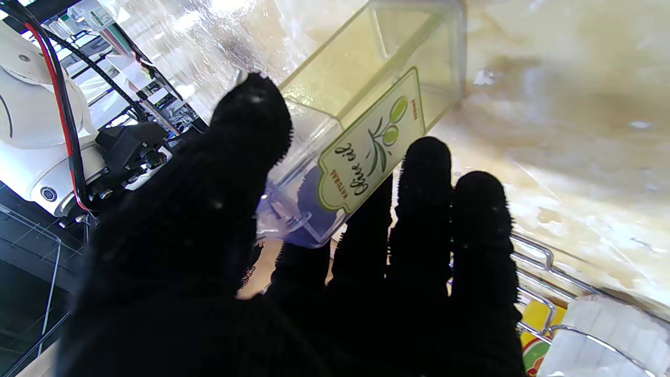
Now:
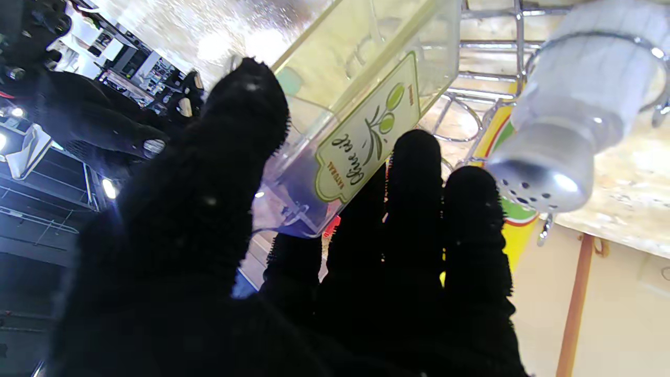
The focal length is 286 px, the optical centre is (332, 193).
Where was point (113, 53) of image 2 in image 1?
[157, 98]
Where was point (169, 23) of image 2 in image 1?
hidden
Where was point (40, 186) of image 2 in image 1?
hidden
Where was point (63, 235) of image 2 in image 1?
[45, 242]
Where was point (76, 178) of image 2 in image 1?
hidden
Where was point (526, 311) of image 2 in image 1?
out of view
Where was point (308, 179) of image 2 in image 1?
moved
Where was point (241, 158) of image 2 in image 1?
on the gripper
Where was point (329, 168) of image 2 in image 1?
moved
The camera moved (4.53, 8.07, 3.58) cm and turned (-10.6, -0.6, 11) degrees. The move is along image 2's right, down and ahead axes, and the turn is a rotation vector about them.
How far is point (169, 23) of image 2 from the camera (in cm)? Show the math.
Match in image 1: hidden, so can't triangulate
Estimated depth ≈ 45.4 cm
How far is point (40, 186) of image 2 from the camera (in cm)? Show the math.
Match in image 1: hidden, so can't triangulate
Estimated depth ≈ 365.0 cm
